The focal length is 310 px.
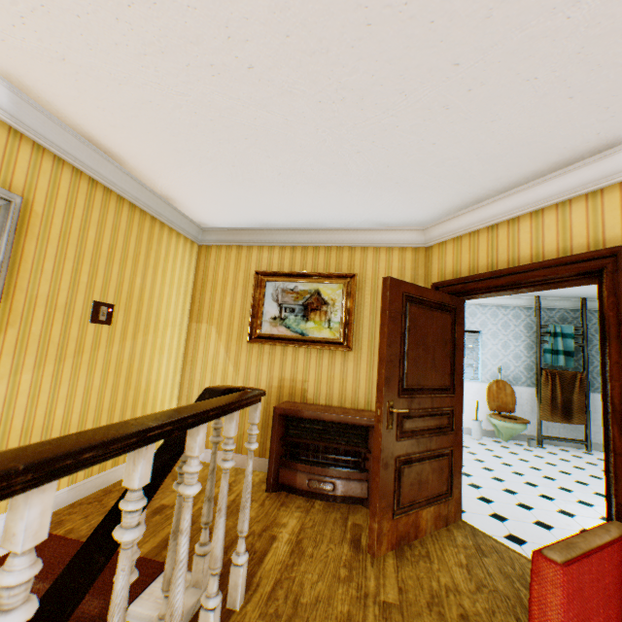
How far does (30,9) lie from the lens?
64.5 inches

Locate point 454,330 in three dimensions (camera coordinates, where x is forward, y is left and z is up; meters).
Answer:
(3.25, -1.50, -0.21)

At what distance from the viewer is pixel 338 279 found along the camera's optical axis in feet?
13.3

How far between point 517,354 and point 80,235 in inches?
321

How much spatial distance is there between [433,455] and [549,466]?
3.75 meters

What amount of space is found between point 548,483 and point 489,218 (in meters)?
3.86

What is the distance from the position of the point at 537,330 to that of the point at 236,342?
6.53 metres

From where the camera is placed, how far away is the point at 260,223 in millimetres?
4191

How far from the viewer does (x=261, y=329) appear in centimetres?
419

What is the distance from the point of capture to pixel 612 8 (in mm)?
1419

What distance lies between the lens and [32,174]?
2393 millimetres

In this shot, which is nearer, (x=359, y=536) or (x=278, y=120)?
(x=278, y=120)

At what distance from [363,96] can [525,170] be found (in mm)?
1602

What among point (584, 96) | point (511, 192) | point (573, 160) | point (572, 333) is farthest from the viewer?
point (572, 333)

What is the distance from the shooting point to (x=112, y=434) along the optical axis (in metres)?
0.88

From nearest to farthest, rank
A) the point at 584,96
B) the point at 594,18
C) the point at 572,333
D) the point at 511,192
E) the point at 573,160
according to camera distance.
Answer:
the point at 594,18, the point at 584,96, the point at 573,160, the point at 511,192, the point at 572,333

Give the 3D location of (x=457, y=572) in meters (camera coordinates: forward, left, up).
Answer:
(2.32, -1.09, -1.96)

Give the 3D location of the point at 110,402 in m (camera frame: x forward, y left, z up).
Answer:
(3.21, 2.07, -0.95)

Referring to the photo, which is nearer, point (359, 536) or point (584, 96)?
point (584, 96)

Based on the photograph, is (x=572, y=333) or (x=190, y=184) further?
(x=572, y=333)

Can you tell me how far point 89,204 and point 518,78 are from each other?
11.3 feet

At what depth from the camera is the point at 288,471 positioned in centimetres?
340

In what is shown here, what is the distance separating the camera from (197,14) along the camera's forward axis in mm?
1593
